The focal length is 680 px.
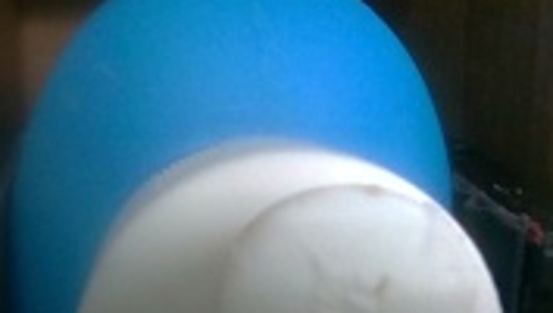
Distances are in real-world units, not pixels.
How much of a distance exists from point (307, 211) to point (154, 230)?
1.4cm

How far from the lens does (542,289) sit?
7.5 cm

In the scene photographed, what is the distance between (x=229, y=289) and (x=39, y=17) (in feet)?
0.64

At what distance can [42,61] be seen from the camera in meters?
0.23

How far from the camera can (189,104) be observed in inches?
2.83

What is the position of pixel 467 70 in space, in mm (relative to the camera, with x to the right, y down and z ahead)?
(29, -14, 114)

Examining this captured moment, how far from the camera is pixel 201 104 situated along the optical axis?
0.07 metres

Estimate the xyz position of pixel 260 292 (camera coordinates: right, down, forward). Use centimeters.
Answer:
(-0.2, 1.2, 5.9)

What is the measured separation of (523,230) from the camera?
0.251 ft

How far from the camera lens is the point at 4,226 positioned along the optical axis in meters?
0.08

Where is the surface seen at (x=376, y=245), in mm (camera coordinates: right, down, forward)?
(8, 8, 61)

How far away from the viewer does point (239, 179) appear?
0.06 m

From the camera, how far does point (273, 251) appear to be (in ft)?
0.20

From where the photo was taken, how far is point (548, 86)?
0.317 feet
